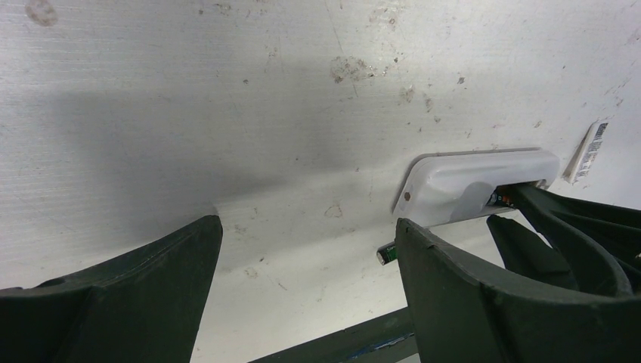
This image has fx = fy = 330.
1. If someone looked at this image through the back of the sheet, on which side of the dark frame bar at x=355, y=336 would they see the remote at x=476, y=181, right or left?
Left
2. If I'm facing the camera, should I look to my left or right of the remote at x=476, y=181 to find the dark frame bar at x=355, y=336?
Right
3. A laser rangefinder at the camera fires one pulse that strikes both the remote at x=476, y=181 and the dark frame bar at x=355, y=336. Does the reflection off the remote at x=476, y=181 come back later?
No
